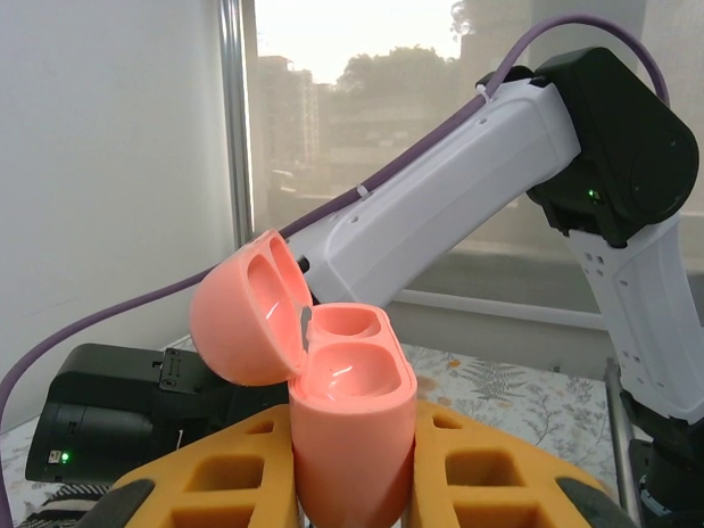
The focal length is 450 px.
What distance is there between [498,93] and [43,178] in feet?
2.131

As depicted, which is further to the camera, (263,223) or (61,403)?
(263,223)

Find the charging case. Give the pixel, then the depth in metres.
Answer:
(352, 411), 0.064 metres

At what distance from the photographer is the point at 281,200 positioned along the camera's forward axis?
1009mm

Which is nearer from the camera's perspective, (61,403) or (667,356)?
(61,403)

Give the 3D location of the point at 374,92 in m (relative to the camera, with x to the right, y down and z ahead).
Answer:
(0.044, -0.329, 0.858)

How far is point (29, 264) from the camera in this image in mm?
633

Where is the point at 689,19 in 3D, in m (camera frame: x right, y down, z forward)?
(0.493, -0.356, 0.656)

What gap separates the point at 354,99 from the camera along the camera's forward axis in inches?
34.52

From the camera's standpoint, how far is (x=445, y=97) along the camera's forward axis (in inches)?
31.75

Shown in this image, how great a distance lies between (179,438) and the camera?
246 mm

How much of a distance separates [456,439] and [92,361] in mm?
223

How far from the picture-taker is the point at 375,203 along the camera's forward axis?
25.2cm

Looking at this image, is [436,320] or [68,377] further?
[436,320]

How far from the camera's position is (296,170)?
3.191 feet

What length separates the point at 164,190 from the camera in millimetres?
835

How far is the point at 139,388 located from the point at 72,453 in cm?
4.2

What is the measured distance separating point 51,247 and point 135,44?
36.6cm
